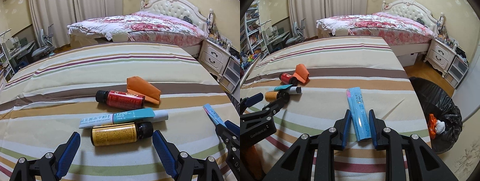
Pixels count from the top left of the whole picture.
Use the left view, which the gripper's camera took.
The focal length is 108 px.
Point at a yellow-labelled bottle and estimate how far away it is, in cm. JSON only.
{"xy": [114, 134], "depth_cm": 11.2}
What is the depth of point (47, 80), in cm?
23.1
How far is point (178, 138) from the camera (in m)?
0.121
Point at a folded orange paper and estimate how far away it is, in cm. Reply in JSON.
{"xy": [144, 88], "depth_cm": 16.3}
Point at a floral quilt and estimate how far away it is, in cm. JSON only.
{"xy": [141, 25], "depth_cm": 61.1}
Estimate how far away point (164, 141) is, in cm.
8.9
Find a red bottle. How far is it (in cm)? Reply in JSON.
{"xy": [121, 99], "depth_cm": 14.5}
